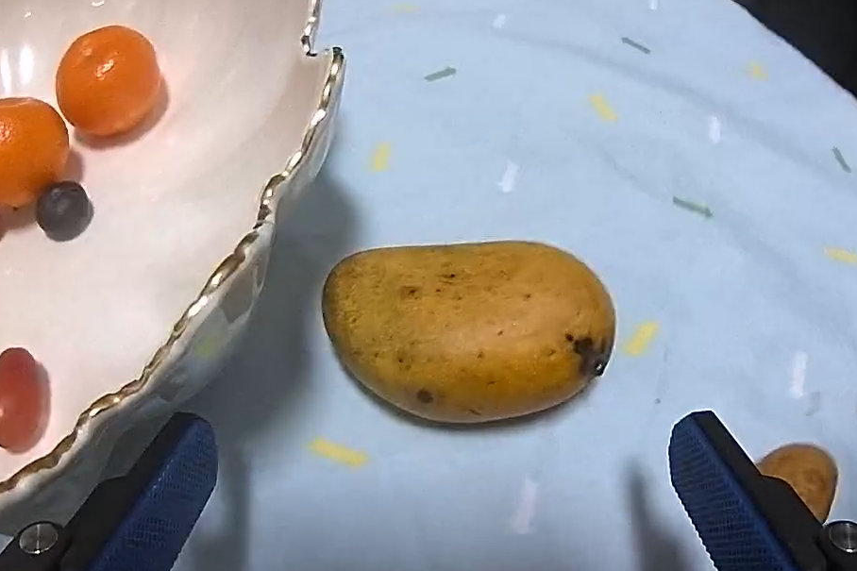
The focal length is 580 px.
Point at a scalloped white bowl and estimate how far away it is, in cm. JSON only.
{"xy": [128, 313], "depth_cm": 15.5}
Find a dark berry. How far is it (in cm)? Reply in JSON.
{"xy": [65, 211], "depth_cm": 16.9}
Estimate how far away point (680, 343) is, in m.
0.163
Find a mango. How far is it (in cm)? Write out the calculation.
Position in the image: (448, 330)
Edges: (331, 341), (614, 325)
Apparent size = √((614 − 331)² + (341 − 325)²) = 283 px
Actual size ≈ 7.0 cm
Distance from the camera = focal length × actual size ÷ apparent size = 580 × 7.0 ÷ 283 = 14.3 cm
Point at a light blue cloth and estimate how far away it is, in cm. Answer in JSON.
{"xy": [558, 88], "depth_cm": 23.6}
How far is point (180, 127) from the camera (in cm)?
20.6
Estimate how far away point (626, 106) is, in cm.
23.0
